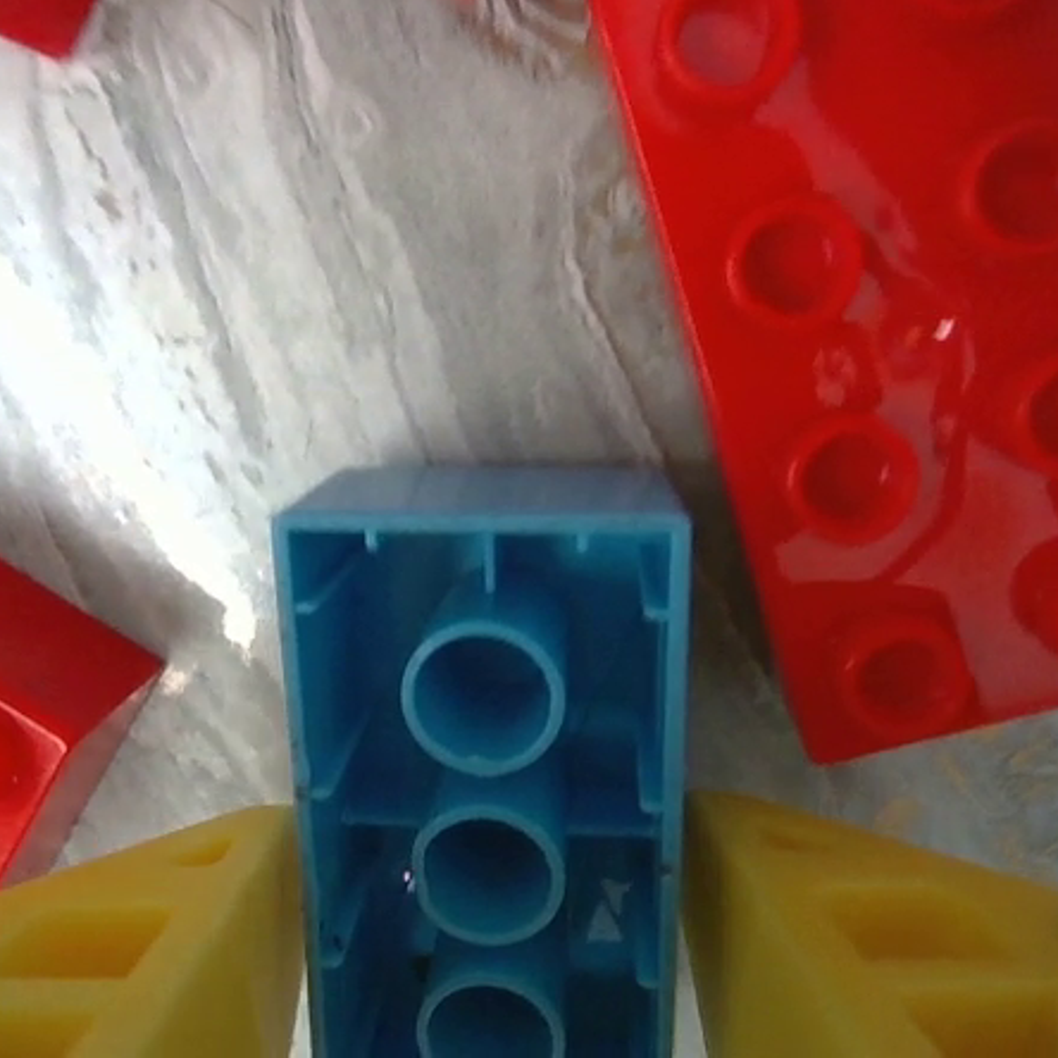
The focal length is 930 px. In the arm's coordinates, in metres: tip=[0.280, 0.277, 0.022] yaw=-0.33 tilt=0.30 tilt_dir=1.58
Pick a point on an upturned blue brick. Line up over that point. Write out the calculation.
Upturned blue brick: at (484, 630)
Spot straight below the gripper: (492, 839)
Error right in the image ≈ 0.000 m
Error up in the image ≈ 0.027 m
Image right, in the arm's axes = (cos(yaw), sin(yaw)) = (cos(-0.33), sin(-0.33)) = (0.946, -0.324)
Image up, in the arm's axes = (-sin(yaw), cos(yaw)) = (0.324, 0.946)
Move = error right × image right + error up × image up = 0.000 × (0.946, -0.324) + 0.027 × (0.324, 0.946) = (0.009, 0.026) m
Goal = tip + move = (0.280, 0.277) + (0.009, 0.026) = (0.289, 0.303) m
Length of the move = √(0.009² + 0.026²) = 0.028 m
Lined up to begin with (within 0.02 m)? 0.028 ≥ 0.02, so no
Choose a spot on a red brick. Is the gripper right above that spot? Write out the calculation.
Red brick: at (909, 320)
Spot straight below the gripper: (492, 839)
Error right in the image ≈ 0.032 m
Error up in the image ≈ 0.050 m
Image right, in the arm's axes = (cos(yaw), sin(yaw)) = (cos(-0.33), sin(-0.33)) = (0.946, -0.324)
Image up, in the arm's axes = (-sin(yaw), cos(yaw)) = (0.324, 0.946)
Move = error right × image right + error up × image up = 0.032 × (0.946, -0.324) + 0.050 × (0.324, 0.946) = (0.046, 0.037) m
Goal = tip + move = (0.280, 0.277) + (0.046, 0.037) = (0.326, 0.314) m
Length of the move = √(0.046² + 0.037²) = 0.059 m
Lined up (within 0.02 m)? 0.059 ≥ 0.02, so no
